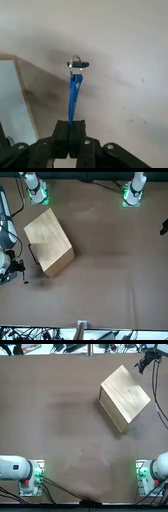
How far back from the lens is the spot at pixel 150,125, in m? 0.326 m
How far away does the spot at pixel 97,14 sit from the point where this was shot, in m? 0.292 m
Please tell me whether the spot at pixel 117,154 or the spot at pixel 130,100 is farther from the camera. the spot at pixel 130,100
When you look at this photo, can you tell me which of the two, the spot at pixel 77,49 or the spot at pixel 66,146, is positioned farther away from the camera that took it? the spot at pixel 77,49
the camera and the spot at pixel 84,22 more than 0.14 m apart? yep
